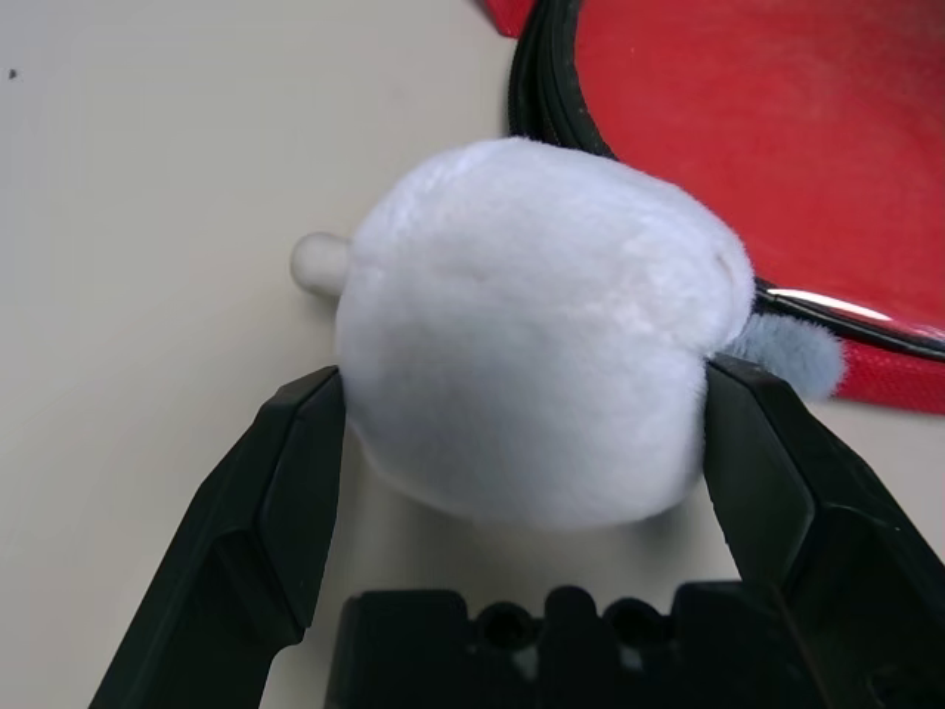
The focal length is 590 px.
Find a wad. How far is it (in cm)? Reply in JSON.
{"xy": [532, 324], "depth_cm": 9.8}
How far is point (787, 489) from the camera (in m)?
0.08
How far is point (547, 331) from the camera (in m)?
0.10
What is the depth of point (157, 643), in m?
0.06
